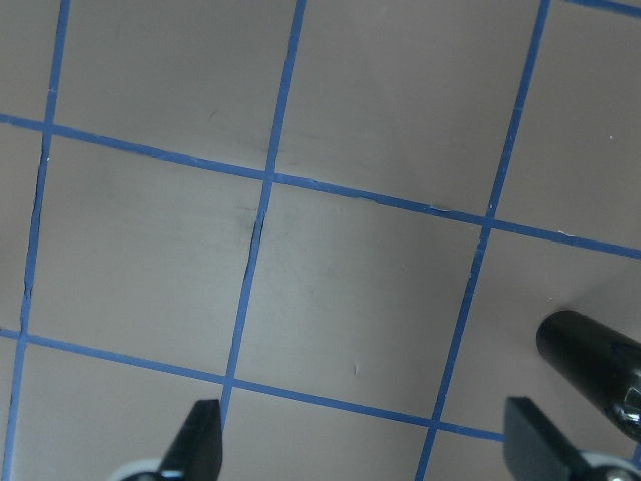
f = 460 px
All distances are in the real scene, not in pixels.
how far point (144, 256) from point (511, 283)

16.0 inches

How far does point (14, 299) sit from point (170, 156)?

9.7 inches

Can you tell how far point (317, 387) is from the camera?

20.9 inches

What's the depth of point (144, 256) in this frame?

20.2 inches

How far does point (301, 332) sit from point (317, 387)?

2.7 inches

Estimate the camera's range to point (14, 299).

20.6 inches

